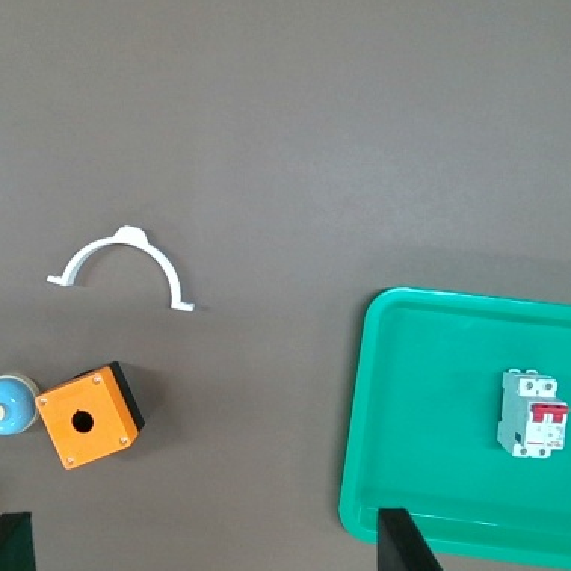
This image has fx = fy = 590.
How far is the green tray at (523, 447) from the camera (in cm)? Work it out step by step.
Actual size ~ 26.3 cm
Edges: (509, 560), (543, 302)
Size in the image = sqrt((543 - 509)**2 + (560 - 302)**2) = 260 px
Distance from the camera = focal length * actual size / size in the image = 590 * 26.3 / 260 = 59.7 cm
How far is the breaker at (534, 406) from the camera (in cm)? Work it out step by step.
Actual size ~ 7.8 cm
Edges: (529, 456), (538, 374)
Size in the image = sqrt((538 - 529)**2 + (456 - 374)**2) = 82 px
Distance from the camera = focal length * actual size / size in the image = 590 * 7.8 / 82 = 56.1 cm
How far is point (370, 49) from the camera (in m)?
0.57
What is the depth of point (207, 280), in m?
0.60
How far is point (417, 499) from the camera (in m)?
0.61
